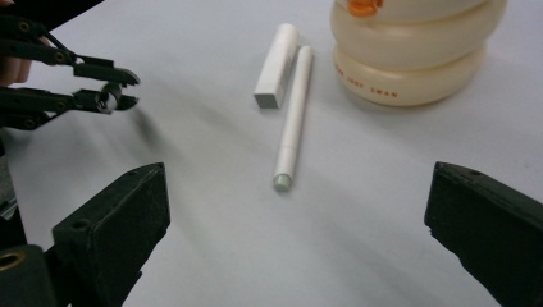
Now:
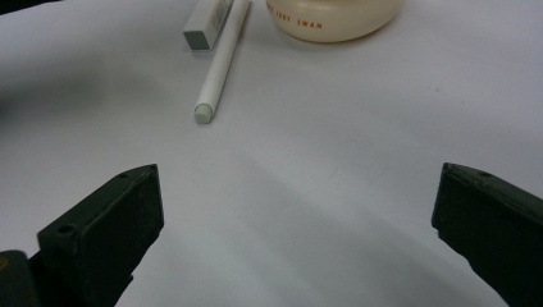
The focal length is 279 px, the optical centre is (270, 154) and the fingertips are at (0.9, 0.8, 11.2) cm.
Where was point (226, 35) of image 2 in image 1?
[294, 95]
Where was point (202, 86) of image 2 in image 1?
[279, 154]
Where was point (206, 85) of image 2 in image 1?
[283, 153]
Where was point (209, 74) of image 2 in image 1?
[284, 141]
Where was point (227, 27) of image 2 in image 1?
[295, 86]
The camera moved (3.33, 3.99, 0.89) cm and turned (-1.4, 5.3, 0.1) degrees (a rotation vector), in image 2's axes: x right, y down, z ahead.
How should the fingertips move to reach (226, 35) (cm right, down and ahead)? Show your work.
In image 1: (294, 95)
Lens distortion: small
With the camera's turn undone = (294, 95) rotated by (1.4, -5.3, -0.1) degrees = (268, 88)
Parallax in y = 88 − 35 = 53 px
Pixels from centre = 88 − 154 = -66 px
Depth = (focal length × move down − pixels from centre × move ahead) / parallax = (279 × 3.99 − (-66) × 0.89) / 53 = (1113.21 − (-58.74)) / 53 = 1171.95 / 53 = 22.1 cm
Right of the camera = (x − centre x) × depth / focal length = (226 − 270) × 22.1 / 279 = -3.5 cm
Down from the camera = (y − centre y) × depth / focal length = (35 − 154) × 22.1 / 279 = -9.4 cm
From the fingertips = (right, down, depth) − fingertips = (-3.5, -9.4, 22.1) − (0.9, 0.8, 11.2) = (-4.4, -10.2, 10.9) cm
Between the fingers? no
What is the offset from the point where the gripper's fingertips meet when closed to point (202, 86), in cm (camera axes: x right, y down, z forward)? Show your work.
In image 1: (279, 154)
Lens distortion: small
With the camera's turn undone = (279, 154) rotated by (1.4, -5.3, -0.1) degrees = (253, 147)
Parallax in y = 147 − 86 = 61 px
Pixels from centre = 147 − 154 = -7 px
Depth = (focal length × move down − pixels from centre × move ahead) / parallax = (279 × 3.99 − (-7) × 0.89) / 61 = (1113.21 − (-6.23)) / 61 = 1119.44 / 61 = 18.4 cm
Right of the camera = (x − centre x) × depth / focal length = (202 − 270) × 18.4 / 279 = -4.5 cm
Down from the camera = (y − centre y) × depth / focal length = (86 − 154) × 18.4 / 279 = -4.5 cm
From the fingertips = (right, down, depth) − fingertips = (-4.5, -4.5, 18.4) − (0.9, 0.8, 11.2) = (-5.4, -5.3, 7.2) cm
Between the fingers? no
